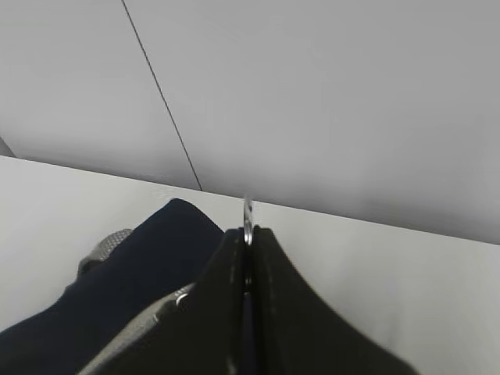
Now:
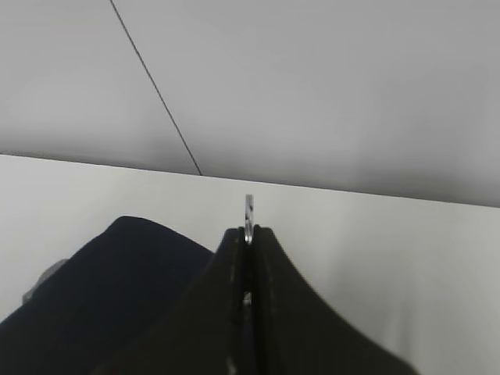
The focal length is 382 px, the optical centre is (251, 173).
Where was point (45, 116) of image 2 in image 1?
[61, 125]
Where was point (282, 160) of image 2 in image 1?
[277, 180]
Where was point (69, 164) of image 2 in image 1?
[78, 171]
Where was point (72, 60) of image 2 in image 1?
[92, 76]
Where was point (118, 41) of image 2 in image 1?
[136, 62]
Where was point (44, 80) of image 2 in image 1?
[65, 92]
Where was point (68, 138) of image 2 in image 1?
[80, 147]
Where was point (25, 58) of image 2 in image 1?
[49, 71]
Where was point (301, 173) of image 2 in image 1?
[295, 193]
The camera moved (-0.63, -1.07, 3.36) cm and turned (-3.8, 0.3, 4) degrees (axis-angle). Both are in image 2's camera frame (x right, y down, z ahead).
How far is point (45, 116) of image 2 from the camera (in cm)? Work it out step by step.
Same point in image 1: (61, 125)
Lens distortion: small
Corrected for the turn = (61, 125) rotated by (3.8, -0.3, -4) degrees = (53, 113)
Disparity in x = 53 - 45 = 8 px, too small to triangulate
Estimated depth ~ 56.1 cm
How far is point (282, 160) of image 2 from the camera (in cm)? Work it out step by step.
Same point in image 1: (277, 180)
Lens distortion: small
Corrected for the turn = (277, 180) rotated by (3.8, -0.3, -4) degrees = (275, 153)
Disparity in x = 275 - 282 = -7 px, too small to triangulate
Estimated depth ~ 45.7 cm
